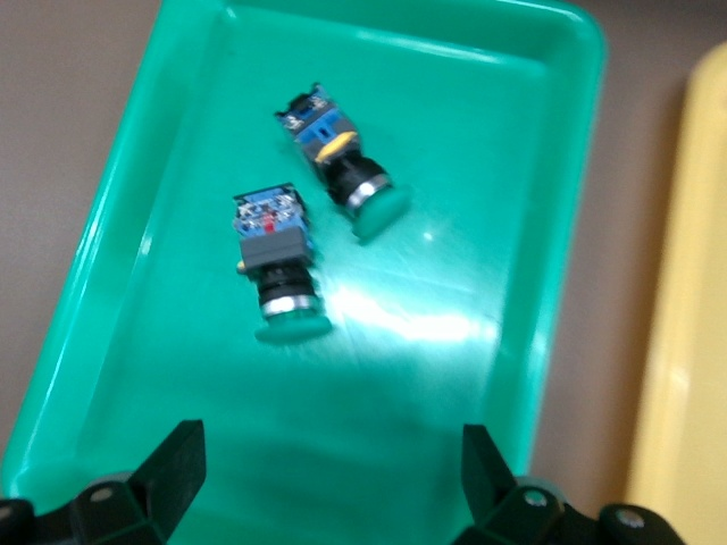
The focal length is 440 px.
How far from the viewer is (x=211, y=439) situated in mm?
237

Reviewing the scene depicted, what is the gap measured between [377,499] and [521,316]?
12.2 cm

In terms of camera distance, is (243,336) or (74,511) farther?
(243,336)

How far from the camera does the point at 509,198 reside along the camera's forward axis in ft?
0.82

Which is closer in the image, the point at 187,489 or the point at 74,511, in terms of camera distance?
the point at 74,511

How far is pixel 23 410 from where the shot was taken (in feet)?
0.73

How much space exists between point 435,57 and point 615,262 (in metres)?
0.16

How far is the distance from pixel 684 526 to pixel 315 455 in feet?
0.62

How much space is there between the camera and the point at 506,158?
0.26 m

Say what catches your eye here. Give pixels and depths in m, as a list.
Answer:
- tray floor (375, 387): 0.238 m

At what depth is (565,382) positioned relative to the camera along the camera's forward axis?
23.2 cm

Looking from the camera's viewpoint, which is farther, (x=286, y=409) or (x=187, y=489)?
(x=286, y=409)

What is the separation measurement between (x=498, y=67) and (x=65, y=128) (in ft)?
0.89

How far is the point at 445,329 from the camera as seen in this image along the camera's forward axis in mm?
241

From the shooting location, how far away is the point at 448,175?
0.837ft

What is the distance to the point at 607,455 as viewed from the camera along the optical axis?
225 millimetres

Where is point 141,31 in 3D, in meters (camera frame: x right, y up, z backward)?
(-0.146, 0.158, -0.282)

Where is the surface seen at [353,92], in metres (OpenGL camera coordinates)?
(-0.008, 0.111, -0.267)
